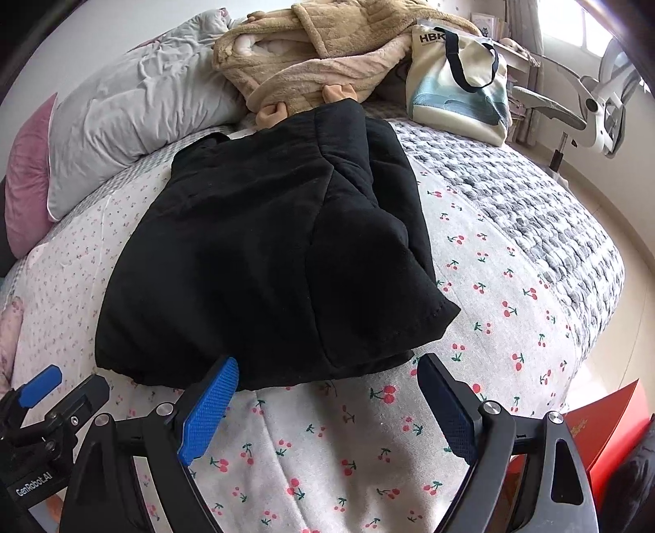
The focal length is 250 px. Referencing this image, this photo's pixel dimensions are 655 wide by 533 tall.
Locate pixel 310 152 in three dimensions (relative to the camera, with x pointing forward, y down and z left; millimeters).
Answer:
(158, -91, 12)

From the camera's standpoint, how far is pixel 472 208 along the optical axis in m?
0.227

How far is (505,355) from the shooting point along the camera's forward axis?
0.138 meters

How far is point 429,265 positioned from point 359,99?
501 mm

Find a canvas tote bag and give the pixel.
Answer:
(458, 78)

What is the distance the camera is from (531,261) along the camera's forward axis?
0.180 metres

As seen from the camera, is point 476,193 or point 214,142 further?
point 214,142

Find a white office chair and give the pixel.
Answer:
(597, 98)

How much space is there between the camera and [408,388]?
143mm

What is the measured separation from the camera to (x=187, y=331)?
126 mm

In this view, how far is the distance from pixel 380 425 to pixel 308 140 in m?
0.207

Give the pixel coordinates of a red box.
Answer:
(605, 427)

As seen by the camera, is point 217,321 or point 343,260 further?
point 217,321

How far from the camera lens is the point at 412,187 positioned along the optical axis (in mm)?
150

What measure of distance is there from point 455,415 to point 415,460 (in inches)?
2.98

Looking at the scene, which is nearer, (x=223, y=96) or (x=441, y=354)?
(x=441, y=354)

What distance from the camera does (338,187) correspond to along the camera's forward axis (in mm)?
122

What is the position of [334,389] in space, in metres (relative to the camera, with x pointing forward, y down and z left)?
(0.163, 0.072, -0.004)

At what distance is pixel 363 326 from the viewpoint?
86mm

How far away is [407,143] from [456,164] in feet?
0.280
